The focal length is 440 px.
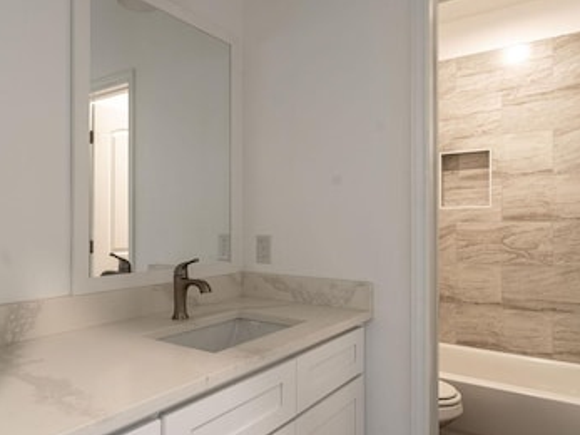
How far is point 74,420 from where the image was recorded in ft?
2.48

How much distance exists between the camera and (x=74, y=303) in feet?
4.49

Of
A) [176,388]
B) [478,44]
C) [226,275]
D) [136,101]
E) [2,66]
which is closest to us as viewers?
[176,388]

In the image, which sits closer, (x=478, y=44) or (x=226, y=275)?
(x=226, y=275)

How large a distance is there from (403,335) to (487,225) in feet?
5.47

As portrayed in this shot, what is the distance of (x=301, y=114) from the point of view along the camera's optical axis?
1.81m

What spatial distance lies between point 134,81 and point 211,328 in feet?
3.04

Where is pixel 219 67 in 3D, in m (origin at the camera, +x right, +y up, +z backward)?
(-0.31, 0.66, -1.91)

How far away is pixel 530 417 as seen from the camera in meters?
2.23

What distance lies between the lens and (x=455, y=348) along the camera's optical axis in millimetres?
3003

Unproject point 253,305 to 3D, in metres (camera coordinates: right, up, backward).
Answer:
(-0.15, -0.35, -1.78)

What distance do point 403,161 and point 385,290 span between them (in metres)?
0.47

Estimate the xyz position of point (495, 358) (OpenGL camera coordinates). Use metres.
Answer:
(1.33, -0.91, -2.87)

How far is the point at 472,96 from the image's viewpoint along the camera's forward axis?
9.74 feet

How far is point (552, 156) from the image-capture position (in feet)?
8.84

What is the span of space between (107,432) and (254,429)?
0.45 metres

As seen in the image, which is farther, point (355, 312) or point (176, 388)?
point (355, 312)

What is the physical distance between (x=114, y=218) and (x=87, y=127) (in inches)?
12.2

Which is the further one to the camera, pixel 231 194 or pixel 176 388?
pixel 231 194

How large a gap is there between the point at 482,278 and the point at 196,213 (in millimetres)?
2057

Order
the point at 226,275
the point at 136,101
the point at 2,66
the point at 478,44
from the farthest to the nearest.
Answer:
1. the point at 478,44
2. the point at 226,275
3. the point at 136,101
4. the point at 2,66

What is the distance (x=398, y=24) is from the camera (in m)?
1.57

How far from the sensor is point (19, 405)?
0.82 metres
